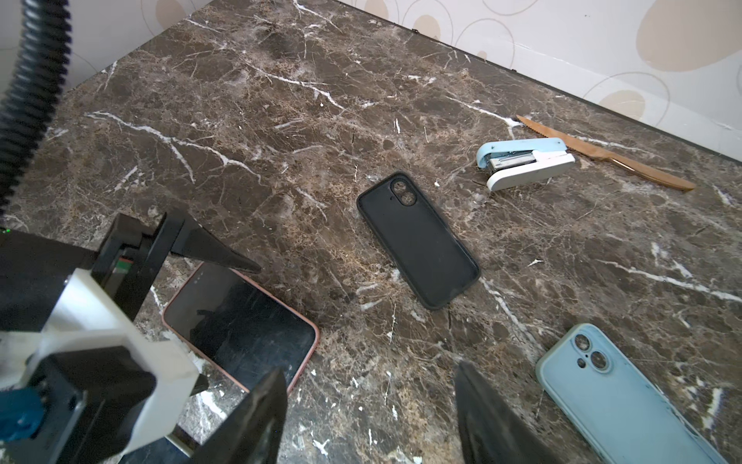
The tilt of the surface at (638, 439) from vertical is 89 deg.
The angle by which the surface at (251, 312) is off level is 1 deg.
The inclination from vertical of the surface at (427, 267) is 89 deg.
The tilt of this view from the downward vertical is 25 deg.
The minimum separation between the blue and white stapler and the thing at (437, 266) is 2.5 inches.
